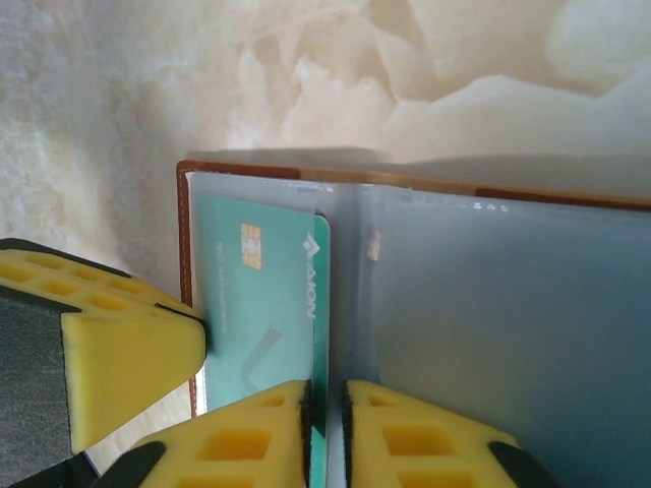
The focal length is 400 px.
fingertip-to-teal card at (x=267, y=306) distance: 2.7 centimeters
